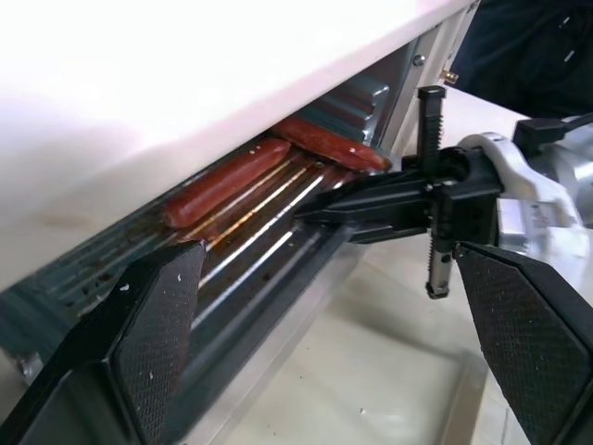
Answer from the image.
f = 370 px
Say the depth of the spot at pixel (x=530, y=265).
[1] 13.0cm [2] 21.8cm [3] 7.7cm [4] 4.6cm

3

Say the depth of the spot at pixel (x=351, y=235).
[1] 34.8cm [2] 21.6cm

2

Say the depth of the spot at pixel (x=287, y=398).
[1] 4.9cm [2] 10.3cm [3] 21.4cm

3

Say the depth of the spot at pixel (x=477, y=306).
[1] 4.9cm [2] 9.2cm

2

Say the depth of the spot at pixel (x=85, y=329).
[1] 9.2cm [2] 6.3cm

2

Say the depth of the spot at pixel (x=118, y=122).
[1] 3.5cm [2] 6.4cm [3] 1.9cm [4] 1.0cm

2

